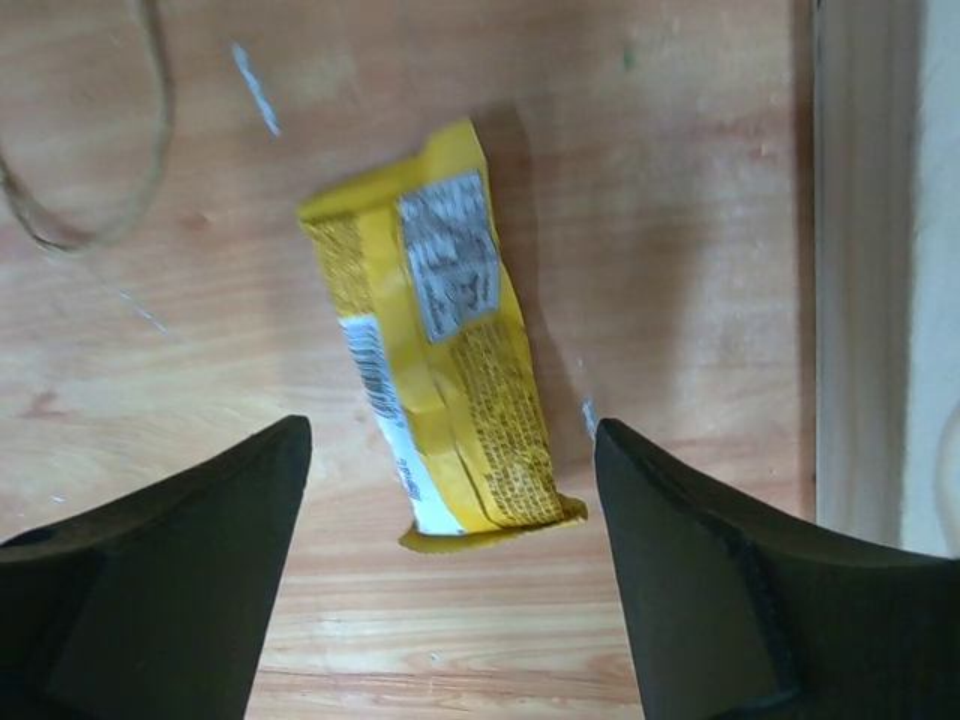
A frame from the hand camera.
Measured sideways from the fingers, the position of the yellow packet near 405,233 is 1.2 cm left.
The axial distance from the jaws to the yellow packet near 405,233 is 4.4 cm.
